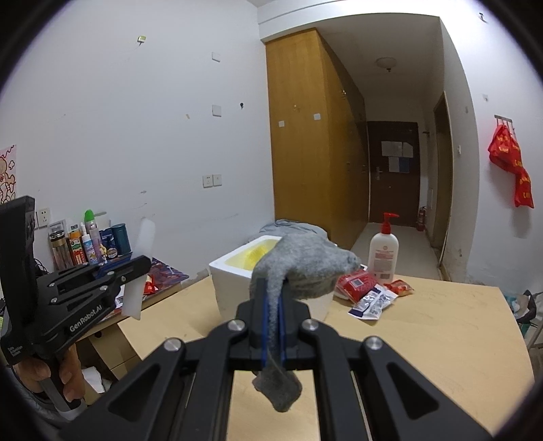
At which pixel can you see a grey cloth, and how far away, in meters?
(305,267), 0.128 meters

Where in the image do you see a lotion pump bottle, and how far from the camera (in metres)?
[383, 254], 0.493 metres

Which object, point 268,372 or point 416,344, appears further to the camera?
point 416,344

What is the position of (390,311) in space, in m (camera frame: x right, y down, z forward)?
(0.276, 0.188, 0.403)

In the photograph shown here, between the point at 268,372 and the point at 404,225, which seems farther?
the point at 404,225

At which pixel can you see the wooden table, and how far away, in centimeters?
[424,332], 31.0 centimeters

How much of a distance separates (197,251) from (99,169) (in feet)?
2.782

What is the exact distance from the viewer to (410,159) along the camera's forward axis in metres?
3.162

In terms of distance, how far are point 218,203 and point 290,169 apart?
2.606 feet

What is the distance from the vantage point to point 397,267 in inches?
81.72

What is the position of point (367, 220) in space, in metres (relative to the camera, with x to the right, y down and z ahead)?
(1.907, -0.214, 3.851)

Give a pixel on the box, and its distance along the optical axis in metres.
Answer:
(234, 288), 0.323 metres

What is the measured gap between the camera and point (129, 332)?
0.360 metres

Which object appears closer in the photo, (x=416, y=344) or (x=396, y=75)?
(x=416, y=344)

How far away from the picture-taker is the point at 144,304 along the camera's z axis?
49.7cm

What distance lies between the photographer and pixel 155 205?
42.10 inches

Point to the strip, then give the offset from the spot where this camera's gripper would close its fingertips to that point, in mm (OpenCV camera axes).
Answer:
[133,296], offset (-141, 30, 40)

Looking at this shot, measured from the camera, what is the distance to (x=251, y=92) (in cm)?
158.7

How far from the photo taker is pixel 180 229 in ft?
4.059

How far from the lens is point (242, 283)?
0.309m

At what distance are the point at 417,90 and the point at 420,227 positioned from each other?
2.549 metres

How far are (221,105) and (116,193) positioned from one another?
100.7 cm
